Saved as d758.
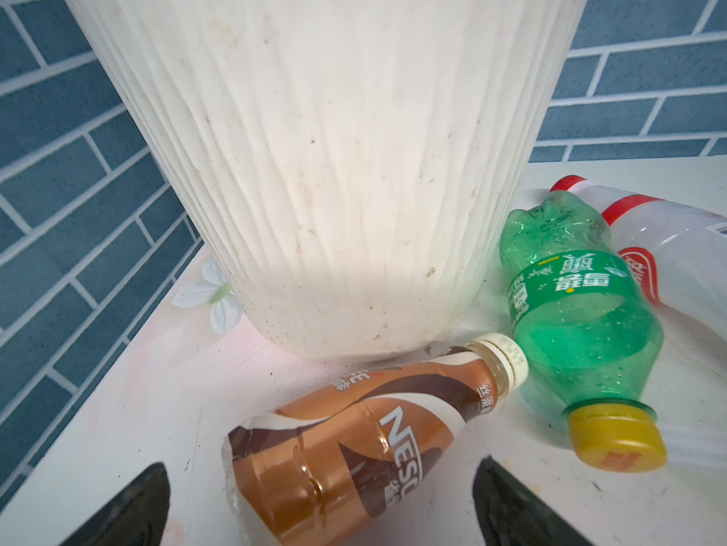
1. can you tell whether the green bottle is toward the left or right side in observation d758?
right
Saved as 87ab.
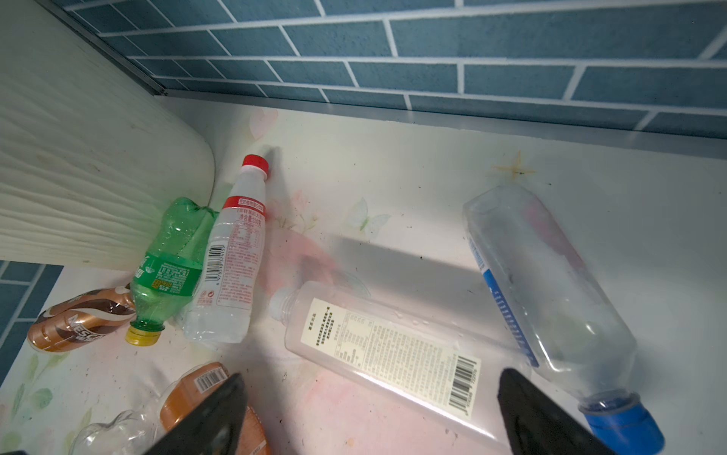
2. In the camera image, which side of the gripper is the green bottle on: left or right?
left
